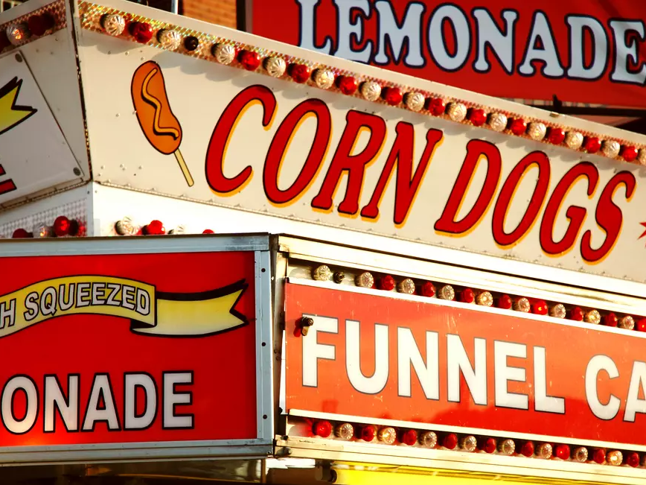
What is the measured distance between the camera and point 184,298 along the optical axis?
4.17 m

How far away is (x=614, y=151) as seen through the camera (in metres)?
5.73

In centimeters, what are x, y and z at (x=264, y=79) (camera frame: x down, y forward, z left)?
(-72, 470, 26)

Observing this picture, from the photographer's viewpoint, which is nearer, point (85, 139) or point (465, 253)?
point (85, 139)

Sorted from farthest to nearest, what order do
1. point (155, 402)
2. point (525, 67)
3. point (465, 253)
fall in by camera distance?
1. point (525, 67)
2. point (465, 253)
3. point (155, 402)

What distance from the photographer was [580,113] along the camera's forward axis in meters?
7.23

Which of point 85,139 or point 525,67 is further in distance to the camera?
point 525,67

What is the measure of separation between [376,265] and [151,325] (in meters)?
1.14

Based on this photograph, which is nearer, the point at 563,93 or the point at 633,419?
the point at 633,419

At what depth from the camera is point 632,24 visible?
717 cm

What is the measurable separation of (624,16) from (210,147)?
3.72 m

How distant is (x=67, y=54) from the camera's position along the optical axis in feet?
14.0

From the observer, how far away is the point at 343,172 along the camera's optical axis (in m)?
5.00

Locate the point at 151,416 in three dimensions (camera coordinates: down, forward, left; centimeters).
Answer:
(66, 406, 66)

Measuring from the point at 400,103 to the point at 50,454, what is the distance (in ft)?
7.46

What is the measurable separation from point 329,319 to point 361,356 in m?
0.23

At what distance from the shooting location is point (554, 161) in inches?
220

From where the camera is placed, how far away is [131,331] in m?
4.14

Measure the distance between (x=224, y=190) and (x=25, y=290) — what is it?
100 centimetres

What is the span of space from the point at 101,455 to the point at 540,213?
9.05 feet

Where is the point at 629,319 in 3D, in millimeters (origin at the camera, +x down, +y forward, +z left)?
(427, 5844, -1695)

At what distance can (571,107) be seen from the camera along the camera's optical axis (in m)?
7.25

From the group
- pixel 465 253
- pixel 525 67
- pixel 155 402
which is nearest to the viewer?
pixel 155 402
